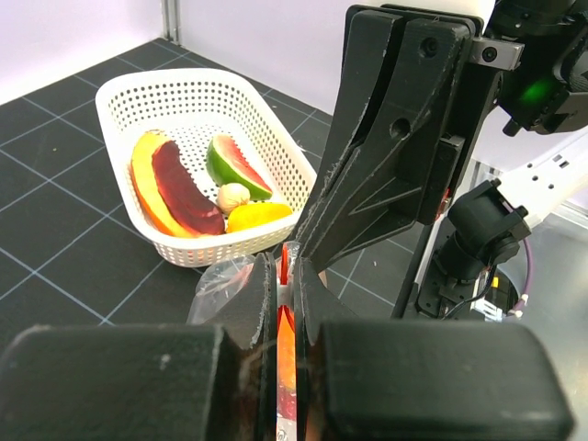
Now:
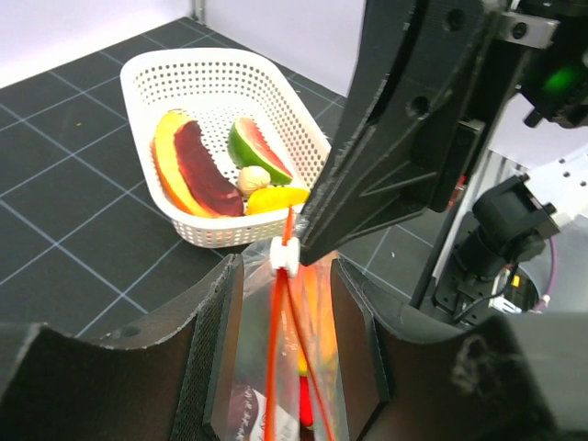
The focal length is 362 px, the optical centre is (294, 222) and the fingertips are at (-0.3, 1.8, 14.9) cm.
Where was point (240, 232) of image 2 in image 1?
[221, 250]
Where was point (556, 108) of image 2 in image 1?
[533, 118]
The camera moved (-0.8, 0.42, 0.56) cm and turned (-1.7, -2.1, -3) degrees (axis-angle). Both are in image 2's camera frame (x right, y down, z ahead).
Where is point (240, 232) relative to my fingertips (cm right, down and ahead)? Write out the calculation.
In image 1: (221, 250)
Lens distortion: small
Corrected for the turn = (221, 250) rotated by (1.7, 2.1, 3) degrees = (234, 236)
Parallax in x = 234 - 240 = -6 px, too small to triangulate
Depth: about 41.2 cm
Right of the camera = (x - centre x) * depth / focal length = (240 - 294) * 41.2 / 362 = -6.1 cm
Down from the camera = (y - centre y) * depth / focal length = (232 - 222) * 41.2 / 362 = 1.1 cm
Offset = (right, down, depth) - fingertips = (-6.1, 1.1, 41.2) - (-0.3, 1.8, 14.9) = (-5.8, -0.7, 26.3) cm
Between the fingers? no
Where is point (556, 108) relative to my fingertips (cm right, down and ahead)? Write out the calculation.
In image 1: (533, 118)
Lens distortion: small
Corrected for the turn = (533, 118) rotated by (1.7, 2.1, 3) degrees = (560, 117)
Parallax in y = 117 - 108 = 9 px, too small to triangulate
Depth: about 23.1 cm
Right of the camera: about 16.9 cm
Down from the camera: about -7.4 cm
Offset = (right, down, depth) - fingertips = (16.9, -7.4, 23.1) - (-0.3, 1.8, 14.9) = (17.2, -9.2, 8.2) cm
Between the fingers? no
